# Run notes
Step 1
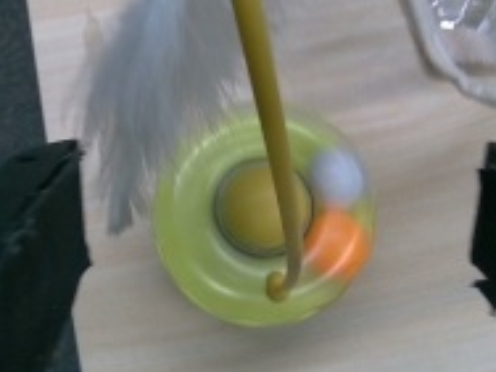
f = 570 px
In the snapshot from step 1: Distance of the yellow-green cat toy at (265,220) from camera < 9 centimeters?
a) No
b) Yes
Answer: a
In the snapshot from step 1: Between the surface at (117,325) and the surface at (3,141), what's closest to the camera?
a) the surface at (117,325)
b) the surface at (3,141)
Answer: a
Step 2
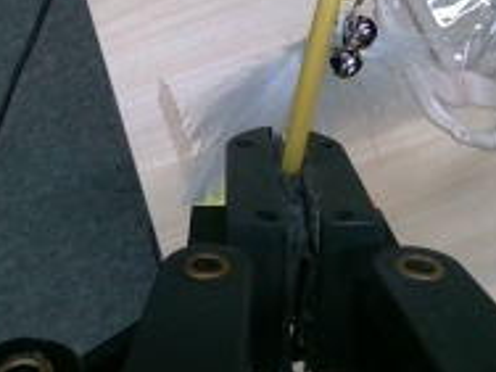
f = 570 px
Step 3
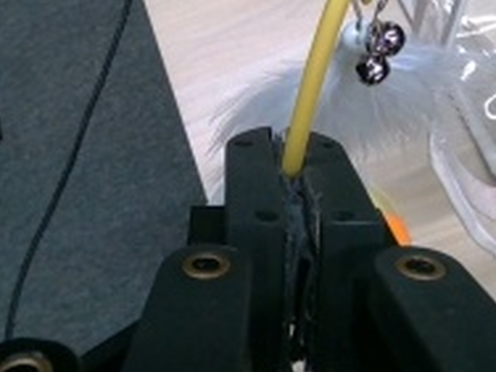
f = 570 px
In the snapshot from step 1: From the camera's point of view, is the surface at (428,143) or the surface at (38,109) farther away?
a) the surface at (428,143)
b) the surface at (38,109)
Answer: b
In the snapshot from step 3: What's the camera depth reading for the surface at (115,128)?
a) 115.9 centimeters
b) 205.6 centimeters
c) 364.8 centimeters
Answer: a
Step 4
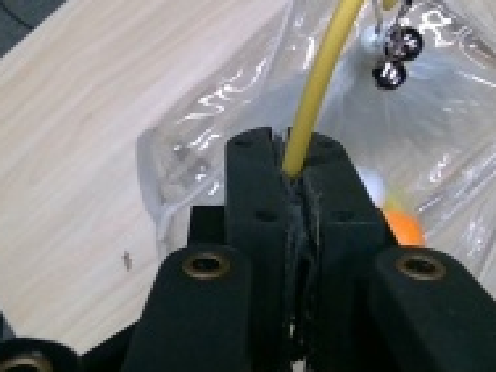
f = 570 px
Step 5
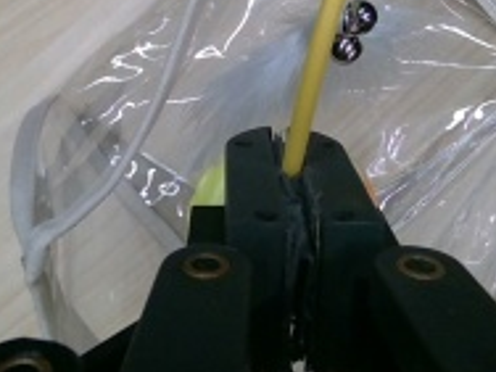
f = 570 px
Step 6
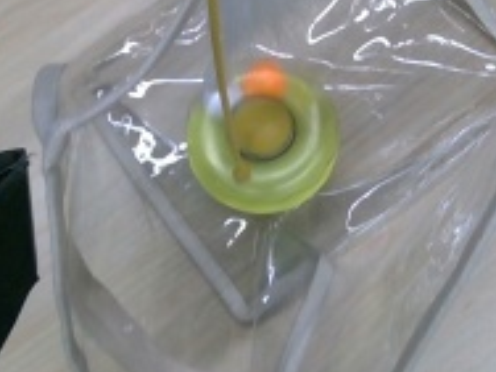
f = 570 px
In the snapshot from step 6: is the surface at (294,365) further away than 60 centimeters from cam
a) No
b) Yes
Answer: a
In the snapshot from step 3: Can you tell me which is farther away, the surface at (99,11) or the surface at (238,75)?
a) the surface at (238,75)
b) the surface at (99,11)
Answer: b
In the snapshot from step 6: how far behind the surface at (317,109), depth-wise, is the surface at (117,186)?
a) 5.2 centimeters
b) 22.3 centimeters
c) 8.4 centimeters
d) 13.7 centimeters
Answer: a
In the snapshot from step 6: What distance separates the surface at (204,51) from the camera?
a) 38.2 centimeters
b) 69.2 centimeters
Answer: a
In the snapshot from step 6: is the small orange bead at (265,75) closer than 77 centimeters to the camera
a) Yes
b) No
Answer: a
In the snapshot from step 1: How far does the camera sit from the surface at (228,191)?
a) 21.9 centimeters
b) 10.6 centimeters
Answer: a
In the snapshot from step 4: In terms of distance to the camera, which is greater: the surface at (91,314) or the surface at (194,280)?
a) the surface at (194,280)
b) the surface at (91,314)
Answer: b
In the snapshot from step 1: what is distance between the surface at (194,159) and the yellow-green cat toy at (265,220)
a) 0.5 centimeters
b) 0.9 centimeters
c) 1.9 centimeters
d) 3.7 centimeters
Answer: d
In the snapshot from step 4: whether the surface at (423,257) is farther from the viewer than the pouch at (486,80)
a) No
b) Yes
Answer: a
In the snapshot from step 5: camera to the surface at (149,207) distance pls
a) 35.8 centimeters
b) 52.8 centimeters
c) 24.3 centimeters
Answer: a
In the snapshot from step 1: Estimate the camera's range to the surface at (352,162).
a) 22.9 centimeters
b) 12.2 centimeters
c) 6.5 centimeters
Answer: a
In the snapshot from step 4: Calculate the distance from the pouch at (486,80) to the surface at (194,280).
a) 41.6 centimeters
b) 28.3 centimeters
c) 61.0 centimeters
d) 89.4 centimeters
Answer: a
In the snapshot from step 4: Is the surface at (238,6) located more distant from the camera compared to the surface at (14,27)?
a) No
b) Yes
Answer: a
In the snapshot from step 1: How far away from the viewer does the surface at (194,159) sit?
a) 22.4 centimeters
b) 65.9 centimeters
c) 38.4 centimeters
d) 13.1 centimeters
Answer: a
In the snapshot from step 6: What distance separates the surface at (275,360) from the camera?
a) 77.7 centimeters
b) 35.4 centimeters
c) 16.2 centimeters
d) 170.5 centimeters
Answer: b
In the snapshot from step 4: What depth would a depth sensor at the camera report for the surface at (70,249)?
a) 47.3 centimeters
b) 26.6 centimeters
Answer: a
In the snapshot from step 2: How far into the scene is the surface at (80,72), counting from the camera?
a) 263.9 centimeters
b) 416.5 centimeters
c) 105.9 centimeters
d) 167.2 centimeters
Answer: c
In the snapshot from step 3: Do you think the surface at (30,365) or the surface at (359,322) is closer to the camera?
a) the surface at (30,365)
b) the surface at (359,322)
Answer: a
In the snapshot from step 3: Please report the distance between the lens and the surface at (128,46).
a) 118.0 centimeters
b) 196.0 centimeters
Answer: a
